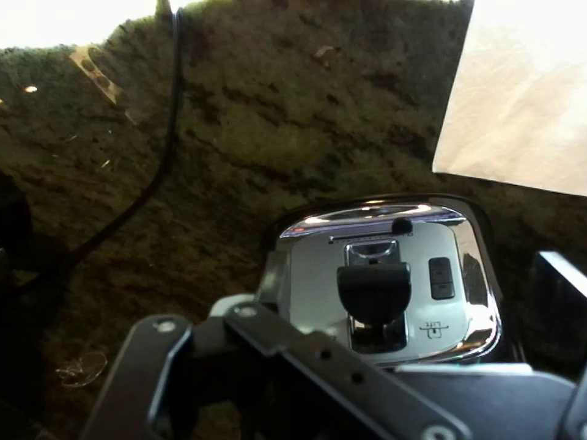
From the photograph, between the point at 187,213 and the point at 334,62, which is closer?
the point at 334,62

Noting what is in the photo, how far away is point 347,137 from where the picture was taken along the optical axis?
0.326 meters

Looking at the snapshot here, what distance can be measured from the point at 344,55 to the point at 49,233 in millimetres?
289

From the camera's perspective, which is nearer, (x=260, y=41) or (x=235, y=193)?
(x=260, y=41)

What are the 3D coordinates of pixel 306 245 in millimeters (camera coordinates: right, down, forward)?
(9, 17, 301)

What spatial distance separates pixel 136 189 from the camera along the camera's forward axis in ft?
1.210

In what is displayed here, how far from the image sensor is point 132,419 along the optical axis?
0.082 m

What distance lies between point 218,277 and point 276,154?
0.127m

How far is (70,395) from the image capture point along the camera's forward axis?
0.492 meters

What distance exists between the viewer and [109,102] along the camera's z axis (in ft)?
1.109

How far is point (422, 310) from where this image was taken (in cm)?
22.9

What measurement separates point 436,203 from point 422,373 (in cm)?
22.9

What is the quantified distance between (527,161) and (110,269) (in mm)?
354

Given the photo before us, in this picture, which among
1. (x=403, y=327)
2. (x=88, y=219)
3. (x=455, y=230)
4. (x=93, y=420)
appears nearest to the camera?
(x=93, y=420)

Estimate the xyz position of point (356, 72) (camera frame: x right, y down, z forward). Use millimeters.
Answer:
(43, -101, 305)

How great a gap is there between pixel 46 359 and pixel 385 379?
48.3 centimetres

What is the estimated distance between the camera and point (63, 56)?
12.91 inches

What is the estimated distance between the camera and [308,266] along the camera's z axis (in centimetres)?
28.4

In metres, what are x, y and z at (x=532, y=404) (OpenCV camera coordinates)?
(0.045, 0.035, 0.082)

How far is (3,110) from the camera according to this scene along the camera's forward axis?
35.2 centimetres

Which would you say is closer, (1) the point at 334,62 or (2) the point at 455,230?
(2) the point at 455,230

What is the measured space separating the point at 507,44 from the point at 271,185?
0.191 meters

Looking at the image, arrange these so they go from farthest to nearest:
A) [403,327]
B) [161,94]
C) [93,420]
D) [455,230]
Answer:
[161,94], [455,230], [403,327], [93,420]
